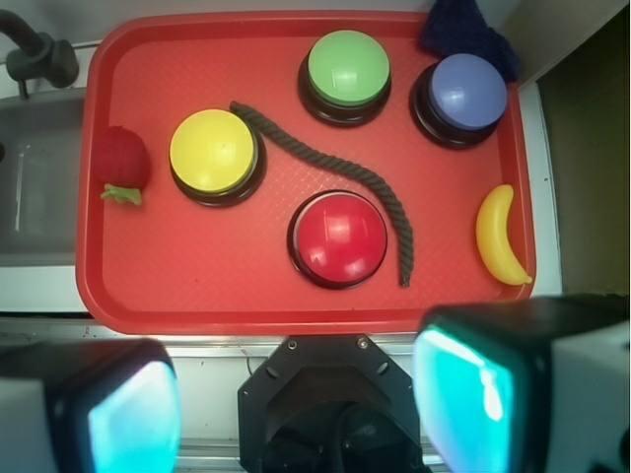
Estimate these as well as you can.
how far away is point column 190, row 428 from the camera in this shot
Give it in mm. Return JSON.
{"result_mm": 271}
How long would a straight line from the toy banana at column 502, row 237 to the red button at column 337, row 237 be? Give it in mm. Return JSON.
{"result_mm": 140}
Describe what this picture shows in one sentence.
A gripper is above a red tray that holds four round buttons in yellow, green, blue and red, along with a dark rope, a yellow banana, a red vegetable-like toy with a green end, and a dark blue cloth at the tray's edge.
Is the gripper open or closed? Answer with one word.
Open
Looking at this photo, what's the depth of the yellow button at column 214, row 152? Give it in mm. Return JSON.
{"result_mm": 255}
